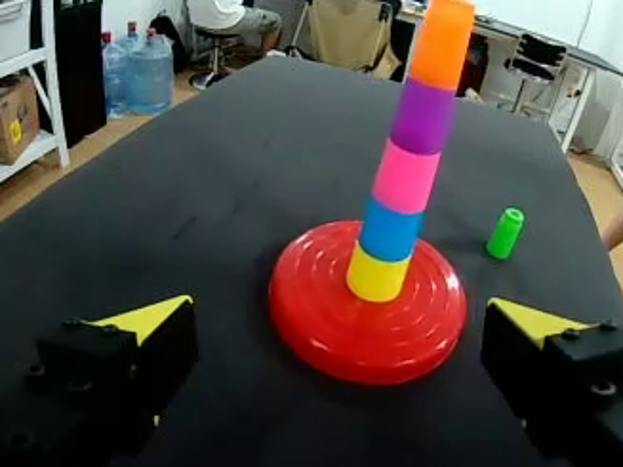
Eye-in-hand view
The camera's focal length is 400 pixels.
### What's the depth of pixel x=431, y=140 in this frame, in cm? Leave out the unit.
23.8

### Need depth of pixel x=248, y=183 from the camera. I need it in cm. Leave out the unit.
47.5

### Using depth, how far is pixel x=362, y=16 from pixel x=248, y=183, in cm? Leave out the unit.
189.7

### Which is at less depth: pixel x=515, y=273 or pixel x=362, y=16?
pixel x=515, y=273

### Pixel x=134, y=359 is how far from the camera, in cm? Leave out the unit.
7.9

### Depth reading at pixel x=273, y=149, in cm? Leave out the unit.
54.7

### From pixel x=134, y=359, how far is pixel x=273, y=149, in cm? Leave out the unit.
48.9

### I want to know how far pixel x=256, y=42 is from the camera. I need it in cm. Leave out the unit.
264.7

